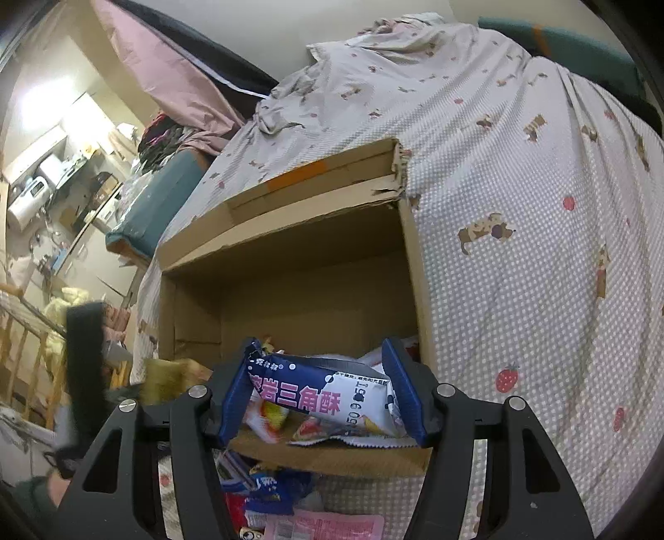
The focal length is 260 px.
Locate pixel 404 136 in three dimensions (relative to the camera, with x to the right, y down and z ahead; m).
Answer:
(0.157, -0.264, 0.414)

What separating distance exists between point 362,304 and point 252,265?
120mm

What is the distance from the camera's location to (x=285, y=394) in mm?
97

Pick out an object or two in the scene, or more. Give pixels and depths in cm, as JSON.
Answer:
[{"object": "blue-and-white snack bag", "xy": [316, 395], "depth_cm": 9.5}, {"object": "bed", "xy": [519, 249], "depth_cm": 21.2}]

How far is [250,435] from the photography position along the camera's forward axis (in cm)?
20.0

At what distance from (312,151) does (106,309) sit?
2211 mm

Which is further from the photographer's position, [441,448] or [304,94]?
[304,94]

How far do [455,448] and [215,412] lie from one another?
0.238 feet

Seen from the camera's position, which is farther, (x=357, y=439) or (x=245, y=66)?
(x=245, y=66)

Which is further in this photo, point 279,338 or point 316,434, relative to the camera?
point 279,338

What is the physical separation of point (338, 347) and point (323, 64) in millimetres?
1138

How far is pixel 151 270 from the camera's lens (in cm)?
48.3

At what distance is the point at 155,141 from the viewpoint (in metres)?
0.727

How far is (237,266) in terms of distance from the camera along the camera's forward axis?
26.4 centimetres

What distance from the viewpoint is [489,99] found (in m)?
0.341

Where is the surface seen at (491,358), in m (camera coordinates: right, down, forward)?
(0.154, 0.074, 0.186)

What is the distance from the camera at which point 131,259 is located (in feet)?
1.558

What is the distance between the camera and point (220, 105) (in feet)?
2.861
